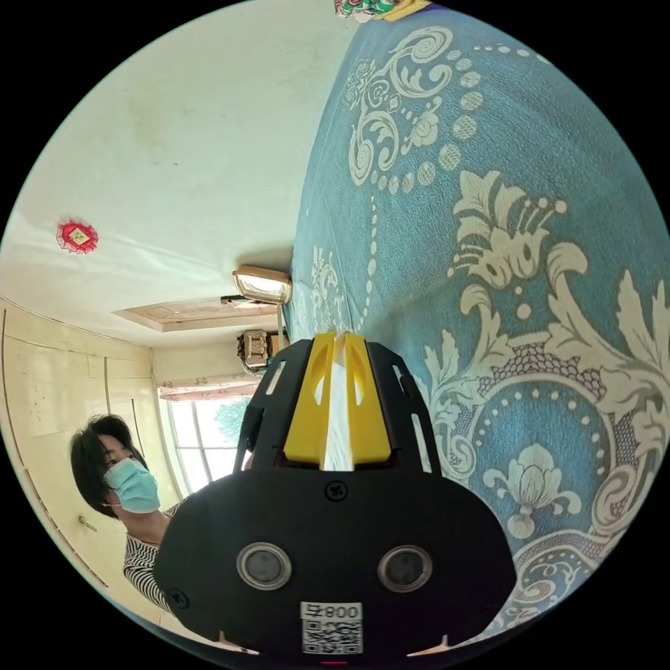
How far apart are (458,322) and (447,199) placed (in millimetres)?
93

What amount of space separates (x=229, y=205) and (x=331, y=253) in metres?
0.65

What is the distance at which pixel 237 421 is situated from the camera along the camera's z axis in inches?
150.36

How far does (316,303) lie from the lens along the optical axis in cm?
62.2

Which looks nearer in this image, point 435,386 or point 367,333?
point 435,386

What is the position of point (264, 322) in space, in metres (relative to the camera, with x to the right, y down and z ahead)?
(-1.159, -0.270, 2.936)

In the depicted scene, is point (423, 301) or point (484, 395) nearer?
point (484, 395)

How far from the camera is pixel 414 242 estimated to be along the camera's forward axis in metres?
0.16

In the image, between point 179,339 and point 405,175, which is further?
point 179,339

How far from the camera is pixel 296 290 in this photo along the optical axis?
1.11 metres

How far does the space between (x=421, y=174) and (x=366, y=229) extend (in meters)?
0.12

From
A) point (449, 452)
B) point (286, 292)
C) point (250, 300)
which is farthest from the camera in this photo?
point (250, 300)

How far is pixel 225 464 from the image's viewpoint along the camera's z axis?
3.66 m

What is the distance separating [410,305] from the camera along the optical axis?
0.573 ft

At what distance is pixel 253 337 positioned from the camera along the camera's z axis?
3120mm

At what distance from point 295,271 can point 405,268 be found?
3.229 ft

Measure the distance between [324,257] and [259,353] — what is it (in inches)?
117.09

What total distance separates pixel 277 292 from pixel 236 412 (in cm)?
358.2

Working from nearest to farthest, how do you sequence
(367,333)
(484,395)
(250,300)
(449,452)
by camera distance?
(484,395) → (449,452) → (367,333) → (250,300)

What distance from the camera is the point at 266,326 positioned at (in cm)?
313.8

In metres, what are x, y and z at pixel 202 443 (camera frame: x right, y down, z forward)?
(-3.223, 2.484, 3.598)

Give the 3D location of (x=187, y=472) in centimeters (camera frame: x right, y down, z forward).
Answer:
(-383.1, 338.0, 336.1)

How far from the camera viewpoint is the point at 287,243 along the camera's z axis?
1.04 m
